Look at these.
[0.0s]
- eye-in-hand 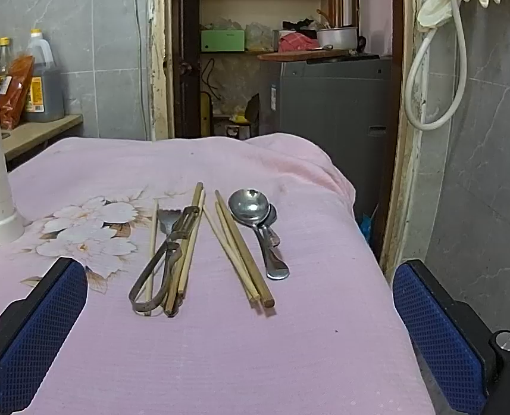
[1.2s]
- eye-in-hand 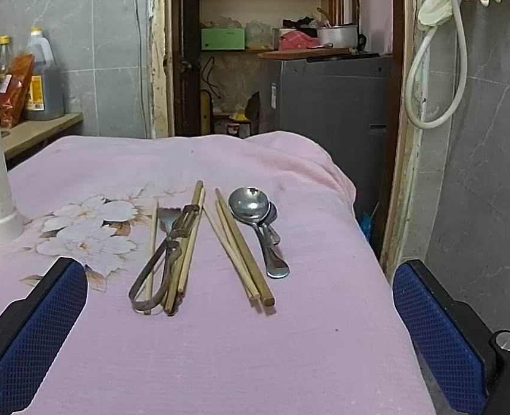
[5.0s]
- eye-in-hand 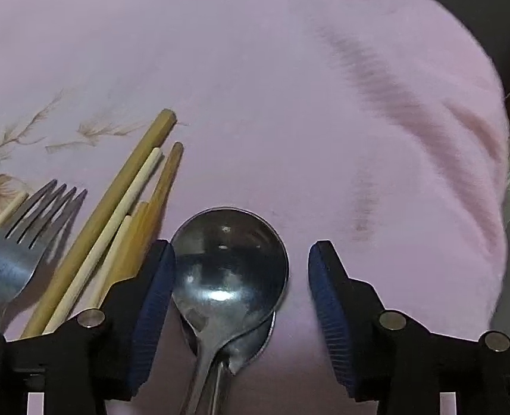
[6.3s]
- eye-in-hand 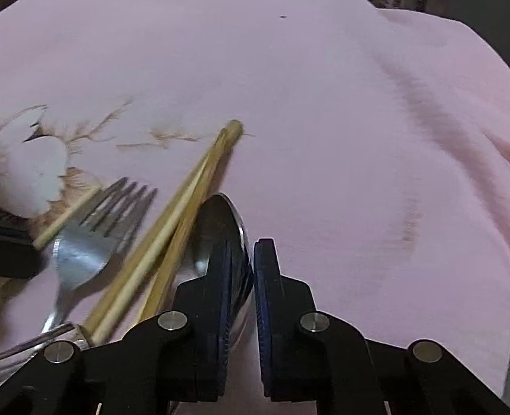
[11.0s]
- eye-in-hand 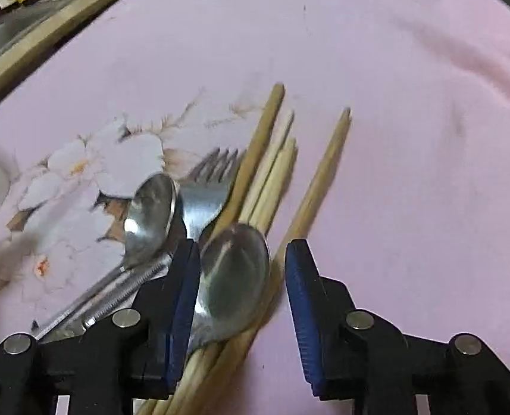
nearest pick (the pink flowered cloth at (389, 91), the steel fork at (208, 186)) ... the steel fork
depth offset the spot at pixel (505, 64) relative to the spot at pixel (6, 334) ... 1.6 inches
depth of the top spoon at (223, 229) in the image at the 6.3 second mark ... 5.2 inches
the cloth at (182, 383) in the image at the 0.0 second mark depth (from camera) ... 7.5 inches
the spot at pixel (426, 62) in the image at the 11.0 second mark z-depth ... 8.5 inches
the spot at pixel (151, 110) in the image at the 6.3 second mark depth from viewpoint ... 7.8 inches
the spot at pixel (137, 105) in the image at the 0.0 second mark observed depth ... 36.3 inches
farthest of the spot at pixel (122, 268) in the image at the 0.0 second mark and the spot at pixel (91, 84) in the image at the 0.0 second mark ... the spot at pixel (91, 84) in the image at the 0.0 second mark
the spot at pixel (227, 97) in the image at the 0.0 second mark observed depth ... 85.3 inches
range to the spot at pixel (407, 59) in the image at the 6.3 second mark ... 8.7 inches
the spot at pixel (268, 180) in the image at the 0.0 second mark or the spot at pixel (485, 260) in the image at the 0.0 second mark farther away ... the spot at pixel (485, 260) in the image at the 0.0 second mark
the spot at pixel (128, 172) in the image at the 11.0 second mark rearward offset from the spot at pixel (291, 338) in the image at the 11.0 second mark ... 2.9 inches
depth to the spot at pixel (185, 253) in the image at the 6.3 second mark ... 6.0 inches
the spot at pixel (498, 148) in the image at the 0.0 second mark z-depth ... 28.8 inches
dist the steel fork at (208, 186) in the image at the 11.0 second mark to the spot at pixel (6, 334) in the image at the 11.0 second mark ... 5.2 inches
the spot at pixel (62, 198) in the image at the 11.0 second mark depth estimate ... 8.0 inches
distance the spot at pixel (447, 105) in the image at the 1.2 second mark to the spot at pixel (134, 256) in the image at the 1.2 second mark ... 37.7 inches
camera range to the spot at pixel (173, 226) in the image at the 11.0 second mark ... 6.4 inches
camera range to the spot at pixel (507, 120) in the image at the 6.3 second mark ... 7.5 inches
